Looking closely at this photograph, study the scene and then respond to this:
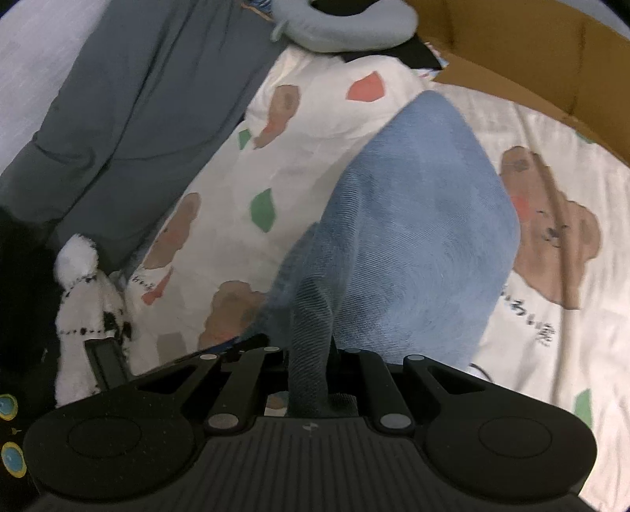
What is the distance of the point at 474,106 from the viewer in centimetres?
39.9

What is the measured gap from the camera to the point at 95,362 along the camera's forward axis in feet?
0.68

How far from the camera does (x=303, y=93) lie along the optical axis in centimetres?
49.4

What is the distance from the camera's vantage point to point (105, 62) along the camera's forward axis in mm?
360

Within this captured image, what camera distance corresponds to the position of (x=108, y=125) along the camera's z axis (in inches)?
16.94

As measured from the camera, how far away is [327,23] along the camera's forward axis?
41.5 cm

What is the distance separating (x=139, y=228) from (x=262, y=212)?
32.8 centimetres

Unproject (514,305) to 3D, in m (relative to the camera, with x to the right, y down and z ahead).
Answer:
(0.235, 0.044, 0.295)

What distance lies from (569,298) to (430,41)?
23.51 inches

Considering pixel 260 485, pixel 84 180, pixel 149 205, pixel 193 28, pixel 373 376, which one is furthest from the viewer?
pixel 149 205

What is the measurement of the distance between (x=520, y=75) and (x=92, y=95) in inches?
32.95

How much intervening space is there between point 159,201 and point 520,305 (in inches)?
27.07

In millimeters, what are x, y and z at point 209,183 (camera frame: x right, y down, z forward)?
(-225, -180, 582)

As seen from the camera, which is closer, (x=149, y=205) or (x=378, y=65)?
(x=378, y=65)

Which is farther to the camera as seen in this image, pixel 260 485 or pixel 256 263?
pixel 256 263

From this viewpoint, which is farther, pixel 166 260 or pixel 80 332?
pixel 166 260

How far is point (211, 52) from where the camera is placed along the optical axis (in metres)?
0.45

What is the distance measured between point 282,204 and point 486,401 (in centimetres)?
44.9

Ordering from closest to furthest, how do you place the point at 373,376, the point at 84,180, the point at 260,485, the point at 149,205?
the point at 260,485 < the point at 373,376 < the point at 84,180 < the point at 149,205

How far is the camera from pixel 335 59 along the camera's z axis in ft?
1.57

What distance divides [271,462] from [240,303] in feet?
1.38

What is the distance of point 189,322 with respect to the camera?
48.1 centimetres

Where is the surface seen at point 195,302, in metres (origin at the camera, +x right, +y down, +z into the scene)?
(-0.214, 0.059, 0.493)
